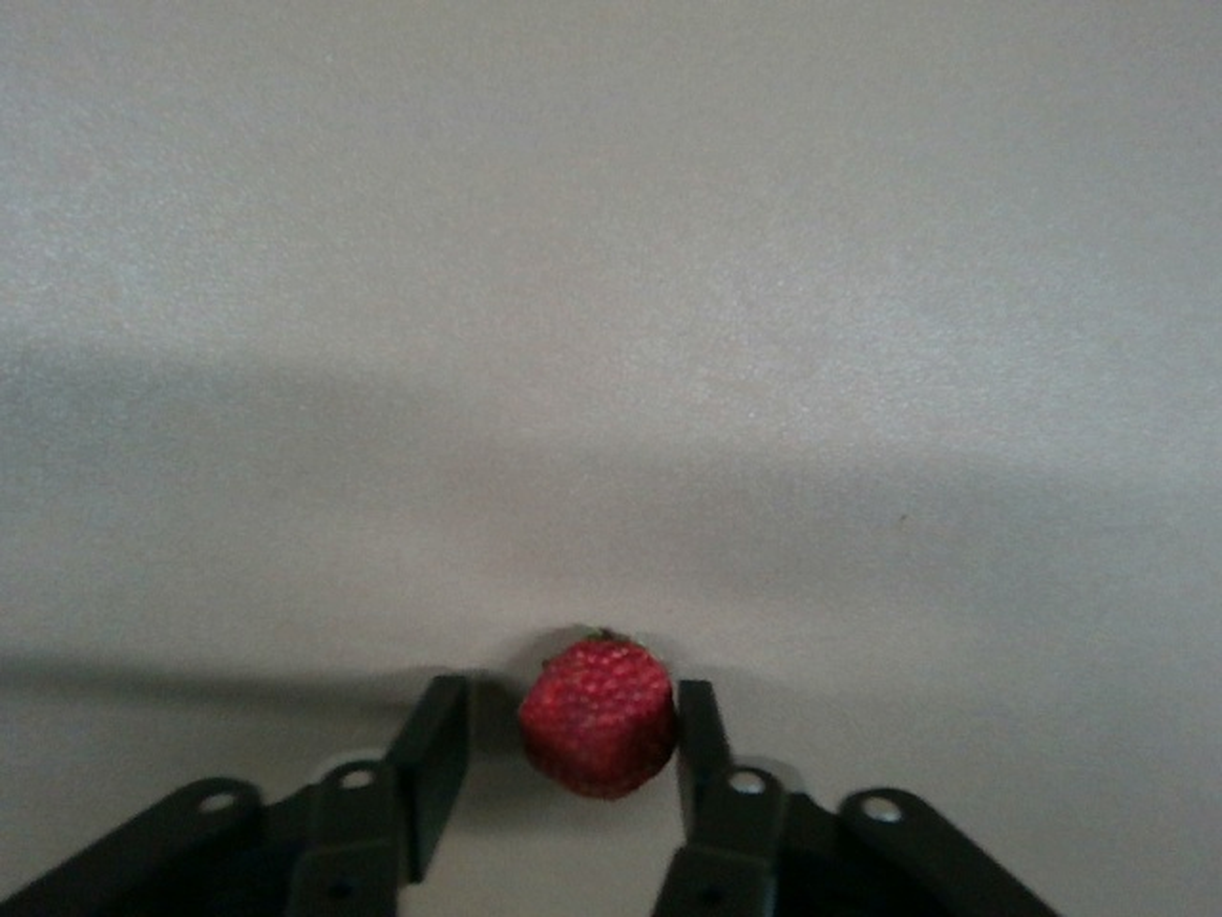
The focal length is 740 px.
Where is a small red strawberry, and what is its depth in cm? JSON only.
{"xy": [596, 717], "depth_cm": 13.9}
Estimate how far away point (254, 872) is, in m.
0.104
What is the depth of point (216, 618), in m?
0.148
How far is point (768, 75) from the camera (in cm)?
15.4
